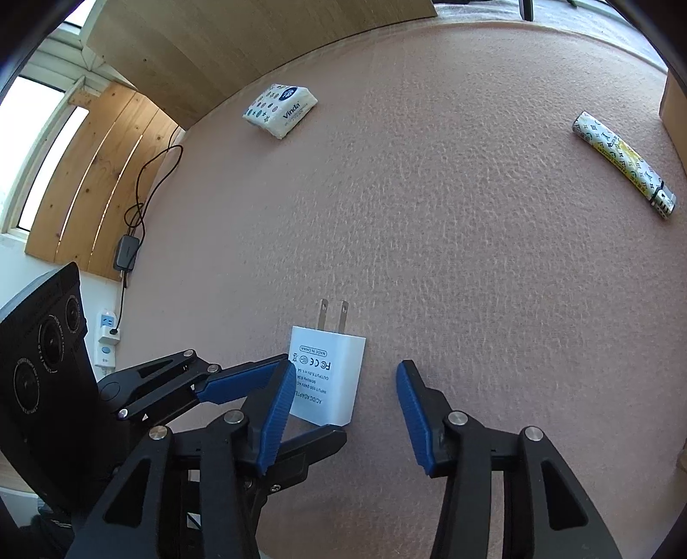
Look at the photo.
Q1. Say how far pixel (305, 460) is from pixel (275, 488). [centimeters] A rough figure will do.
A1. They're about 2 cm apart.

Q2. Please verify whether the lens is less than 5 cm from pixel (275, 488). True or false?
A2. false

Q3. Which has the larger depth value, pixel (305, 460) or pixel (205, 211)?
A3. I think pixel (205, 211).

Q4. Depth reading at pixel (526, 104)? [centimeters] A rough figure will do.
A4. Estimated at 11 cm.

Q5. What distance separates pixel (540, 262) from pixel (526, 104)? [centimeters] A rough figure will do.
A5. roughly 12 cm

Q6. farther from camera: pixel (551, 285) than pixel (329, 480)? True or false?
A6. false

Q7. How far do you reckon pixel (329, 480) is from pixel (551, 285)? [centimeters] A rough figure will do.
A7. approx 16 cm

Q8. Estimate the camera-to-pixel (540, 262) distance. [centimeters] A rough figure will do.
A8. Depth: 10 cm.

